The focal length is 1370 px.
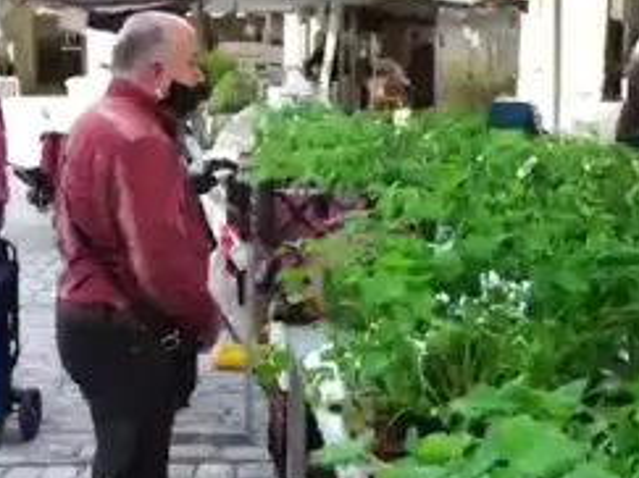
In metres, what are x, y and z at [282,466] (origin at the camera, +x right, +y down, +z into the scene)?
(-0.13, 0.79, 4.81)

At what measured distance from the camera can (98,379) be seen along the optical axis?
11.5ft

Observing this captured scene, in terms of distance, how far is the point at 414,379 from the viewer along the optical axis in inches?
97.0

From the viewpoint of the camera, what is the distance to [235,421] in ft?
19.7

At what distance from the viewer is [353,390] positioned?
2.61 meters

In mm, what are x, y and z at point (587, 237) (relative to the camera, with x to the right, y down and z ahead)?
(486, -3, 2561)

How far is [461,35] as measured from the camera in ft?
63.1

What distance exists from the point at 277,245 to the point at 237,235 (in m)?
0.90

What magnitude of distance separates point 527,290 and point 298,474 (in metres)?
1.65

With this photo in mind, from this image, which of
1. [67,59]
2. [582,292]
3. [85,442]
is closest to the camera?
[582,292]

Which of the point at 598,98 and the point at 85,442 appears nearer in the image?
the point at 85,442

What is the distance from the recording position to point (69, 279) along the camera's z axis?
11.6 feet

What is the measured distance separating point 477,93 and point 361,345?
15443mm

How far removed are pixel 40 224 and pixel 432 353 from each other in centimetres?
1018

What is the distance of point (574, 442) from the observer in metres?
1.52

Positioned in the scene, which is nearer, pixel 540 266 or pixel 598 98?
pixel 540 266

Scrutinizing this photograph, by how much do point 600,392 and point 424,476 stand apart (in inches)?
28.6

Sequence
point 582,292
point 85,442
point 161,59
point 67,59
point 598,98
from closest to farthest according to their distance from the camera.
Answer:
1. point 582,292
2. point 161,59
3. point 85,442
4. point 598,98
5. point 67,59

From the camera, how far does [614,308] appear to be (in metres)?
2.35

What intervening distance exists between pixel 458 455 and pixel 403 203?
5.24ft

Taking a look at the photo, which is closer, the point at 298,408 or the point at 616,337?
the point at 616,337

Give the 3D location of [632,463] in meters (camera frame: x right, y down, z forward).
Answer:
(0.33, 0.24, 1.50)

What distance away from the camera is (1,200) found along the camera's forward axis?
18.4 ft
